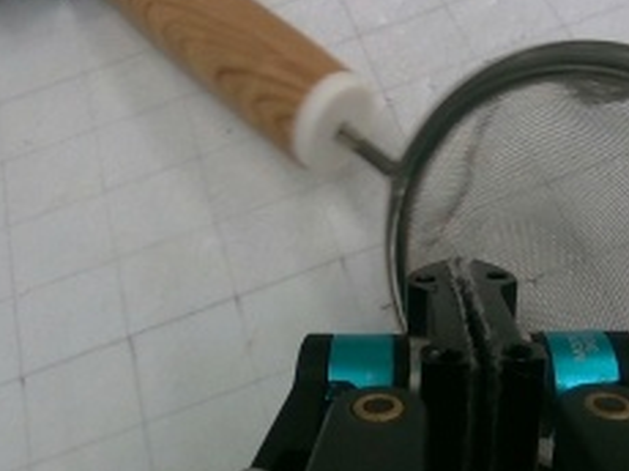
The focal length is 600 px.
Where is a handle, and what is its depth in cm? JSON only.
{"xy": [291, 91], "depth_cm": 11.9}
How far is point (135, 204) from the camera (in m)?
0.138
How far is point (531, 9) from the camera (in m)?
0.147
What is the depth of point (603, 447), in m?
0.062
